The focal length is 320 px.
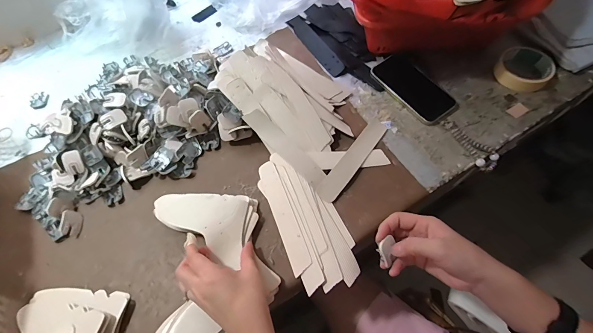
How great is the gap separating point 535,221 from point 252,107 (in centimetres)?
114.9

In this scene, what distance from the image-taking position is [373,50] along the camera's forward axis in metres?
0.643

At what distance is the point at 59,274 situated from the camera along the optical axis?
478 mm

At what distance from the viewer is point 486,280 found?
1.157ft

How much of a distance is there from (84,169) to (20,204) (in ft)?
0.374

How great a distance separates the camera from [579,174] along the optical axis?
1.158 meters

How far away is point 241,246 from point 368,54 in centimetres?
44.9

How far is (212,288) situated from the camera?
0.375 meters

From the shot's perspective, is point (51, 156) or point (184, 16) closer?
point (51, 156)

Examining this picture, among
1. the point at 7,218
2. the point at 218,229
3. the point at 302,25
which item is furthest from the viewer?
the point at 302,25

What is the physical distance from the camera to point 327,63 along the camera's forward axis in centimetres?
65.2

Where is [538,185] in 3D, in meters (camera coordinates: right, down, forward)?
(0.898, 0.069, 1.173)

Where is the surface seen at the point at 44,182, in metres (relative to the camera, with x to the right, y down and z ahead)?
(-0.431, 0.027, 0.541)

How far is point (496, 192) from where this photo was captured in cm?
116.8

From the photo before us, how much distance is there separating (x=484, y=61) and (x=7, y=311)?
87.8 centimetres

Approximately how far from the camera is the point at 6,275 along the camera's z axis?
18.84 inches

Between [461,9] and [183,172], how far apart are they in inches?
19.80

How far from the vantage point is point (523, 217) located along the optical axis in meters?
1.144

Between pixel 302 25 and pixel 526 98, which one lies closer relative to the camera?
pixel 526 98

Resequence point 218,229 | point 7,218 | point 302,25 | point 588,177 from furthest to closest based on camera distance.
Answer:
1. point 588,177
2. point 302,25
3. point 7,218
4. point 218,229

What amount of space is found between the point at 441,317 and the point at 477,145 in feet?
1.253

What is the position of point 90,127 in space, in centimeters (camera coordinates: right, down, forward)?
(-35.1, -6.7, 54.0)
